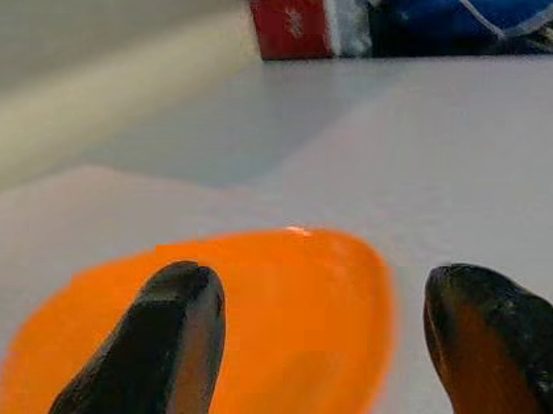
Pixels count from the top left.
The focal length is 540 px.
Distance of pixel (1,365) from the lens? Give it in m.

About 0.271m.

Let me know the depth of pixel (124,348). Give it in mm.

68mm or so.

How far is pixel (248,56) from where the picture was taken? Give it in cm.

Pixel (248,56) sits about 92.6cm away.

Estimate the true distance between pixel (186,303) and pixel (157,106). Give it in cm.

Best guess: 77.1cm.

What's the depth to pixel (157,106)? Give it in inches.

Approximately 31.9in.

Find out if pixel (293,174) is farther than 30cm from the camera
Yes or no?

yes

